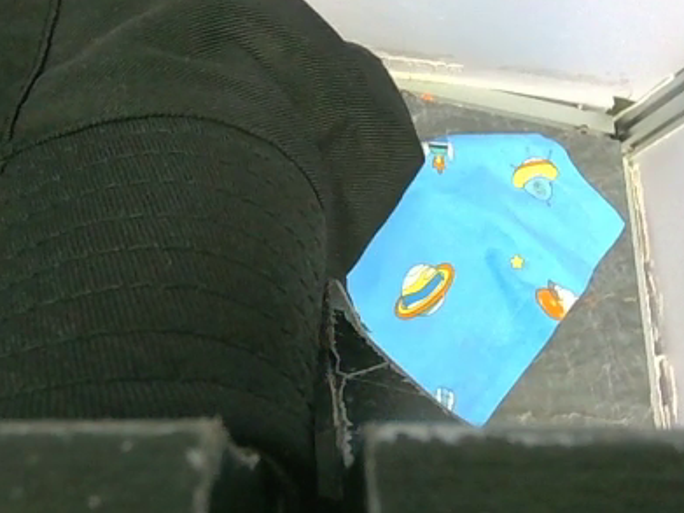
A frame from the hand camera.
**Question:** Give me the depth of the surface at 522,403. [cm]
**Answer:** 54.9 centimetres

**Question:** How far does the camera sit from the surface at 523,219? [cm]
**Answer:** 58.6 centimetres

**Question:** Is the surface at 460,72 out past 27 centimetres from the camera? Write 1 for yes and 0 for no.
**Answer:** 1

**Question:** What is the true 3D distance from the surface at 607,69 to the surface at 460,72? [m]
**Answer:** 0.137 metres

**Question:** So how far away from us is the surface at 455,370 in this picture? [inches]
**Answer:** 20.9 inches

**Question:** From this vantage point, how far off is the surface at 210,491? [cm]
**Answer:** 3.4 centimetres

